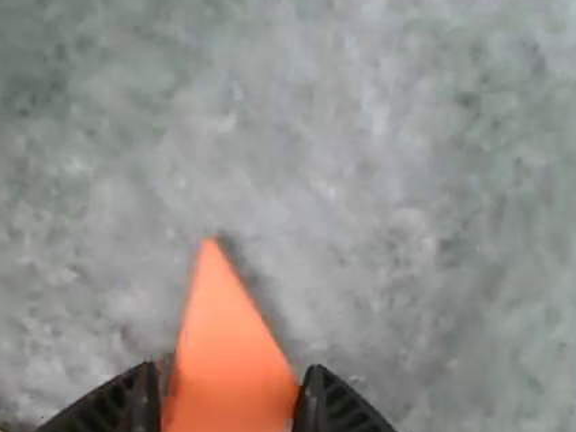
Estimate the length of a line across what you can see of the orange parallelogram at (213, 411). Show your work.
Actual span ≈ 2.5 cm
Opposite edges: (167, 403), (286, 426)
Span in the image = √((286 − 167)² + (426 − 403)²) = 121 px
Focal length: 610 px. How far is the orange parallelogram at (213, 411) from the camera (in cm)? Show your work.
Distance from the camera = focal length × actual span ÷ span in the image = 610 × 2.5 ÷ 121 = 12.6 cm
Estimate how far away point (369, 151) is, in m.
0.125
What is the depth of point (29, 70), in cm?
11.3
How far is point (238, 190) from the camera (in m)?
0.123
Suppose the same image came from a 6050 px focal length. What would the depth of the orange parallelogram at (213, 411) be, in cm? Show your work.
Distance from the camera = focal length × actual span ÷ span in the image = 6050 × 2.5 ÷ 121 = 125.0 cm
